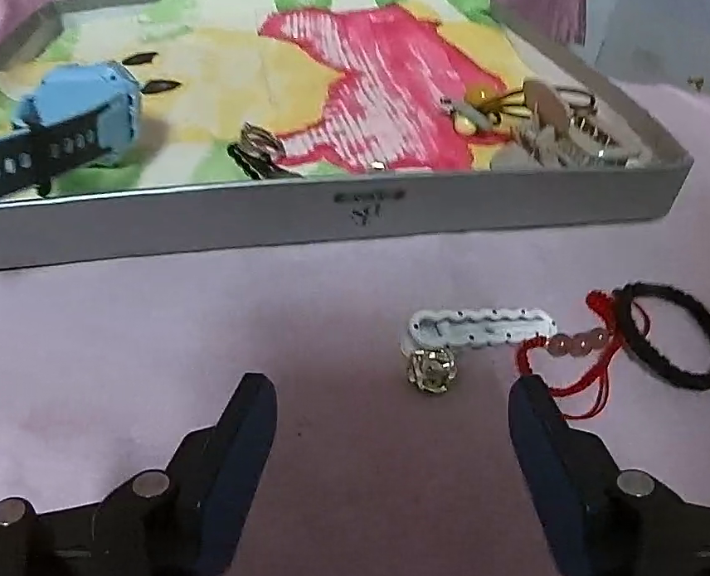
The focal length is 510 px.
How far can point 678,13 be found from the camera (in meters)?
0.955

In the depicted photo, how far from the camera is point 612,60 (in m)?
1.208

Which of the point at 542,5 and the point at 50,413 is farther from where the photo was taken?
the point at 542,5

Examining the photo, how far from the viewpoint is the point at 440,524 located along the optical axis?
116 mm

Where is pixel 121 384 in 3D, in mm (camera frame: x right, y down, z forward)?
(-66, 27, 131)

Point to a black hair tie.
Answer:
[678,336]

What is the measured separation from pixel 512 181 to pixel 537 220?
0.101 ft

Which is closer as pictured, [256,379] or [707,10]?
[256,379]

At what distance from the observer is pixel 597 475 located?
75 millimetres

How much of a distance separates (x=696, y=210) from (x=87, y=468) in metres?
0.292

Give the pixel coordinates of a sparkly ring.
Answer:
[431,372]

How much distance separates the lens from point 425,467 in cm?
12.6

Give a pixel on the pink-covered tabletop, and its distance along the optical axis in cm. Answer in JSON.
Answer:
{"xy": [68, 341], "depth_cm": 13.7}

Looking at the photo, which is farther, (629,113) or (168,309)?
(629,113)

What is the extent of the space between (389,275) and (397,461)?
2.60 inches

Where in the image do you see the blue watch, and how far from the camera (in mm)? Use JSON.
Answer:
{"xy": [68, 126], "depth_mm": 140}

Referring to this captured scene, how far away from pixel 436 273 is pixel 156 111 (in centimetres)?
15.9

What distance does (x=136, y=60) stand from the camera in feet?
0.876

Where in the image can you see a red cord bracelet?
(566, 354)

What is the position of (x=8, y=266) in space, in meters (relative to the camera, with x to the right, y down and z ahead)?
(-0.123, -0.005, 0.150)

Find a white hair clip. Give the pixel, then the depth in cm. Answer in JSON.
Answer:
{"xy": [483, 326], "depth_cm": 15.9}

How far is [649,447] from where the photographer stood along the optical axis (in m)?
0.134

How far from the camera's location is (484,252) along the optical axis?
184mm
